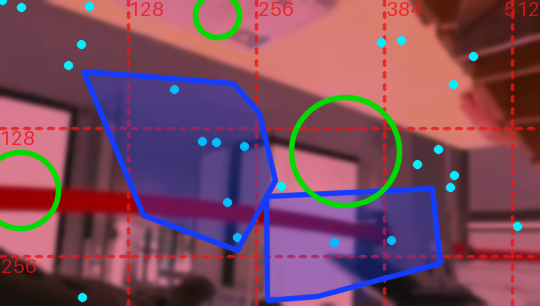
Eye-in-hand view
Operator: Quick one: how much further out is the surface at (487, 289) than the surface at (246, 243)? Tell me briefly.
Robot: My estimate is 403 cm.
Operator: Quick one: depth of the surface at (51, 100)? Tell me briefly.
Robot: It's roughly 313 cm from the lens.
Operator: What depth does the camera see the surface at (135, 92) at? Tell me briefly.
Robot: I'd say 290 cm.
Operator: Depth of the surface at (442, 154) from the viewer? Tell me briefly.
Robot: 160 cm.
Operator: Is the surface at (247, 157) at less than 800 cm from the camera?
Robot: Yes.
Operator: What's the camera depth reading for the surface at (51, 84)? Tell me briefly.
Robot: Its depth is about 286 cm.
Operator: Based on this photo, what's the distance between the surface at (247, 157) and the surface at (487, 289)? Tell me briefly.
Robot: ~584 cm
